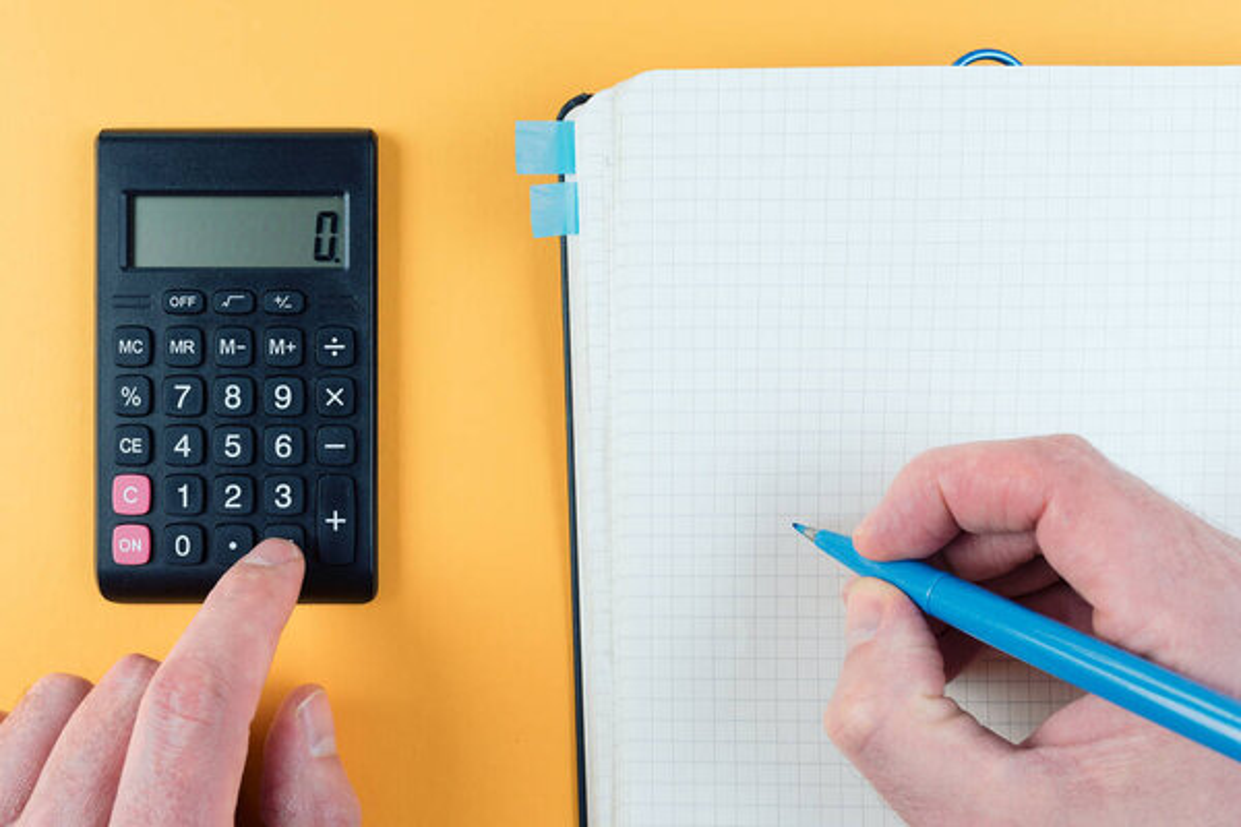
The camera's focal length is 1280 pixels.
longer object the black calculator vs the calculator lcd display: The black calculator.
the black calculator width across: 6.1 cm.
width across the calculator keypad: 5.5 cm.
